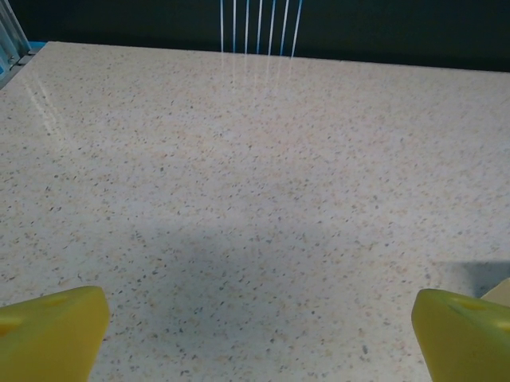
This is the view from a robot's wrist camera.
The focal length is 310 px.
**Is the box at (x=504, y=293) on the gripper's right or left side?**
right

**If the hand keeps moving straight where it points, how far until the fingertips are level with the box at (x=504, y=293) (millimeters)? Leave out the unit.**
94

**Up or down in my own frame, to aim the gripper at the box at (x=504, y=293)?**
down

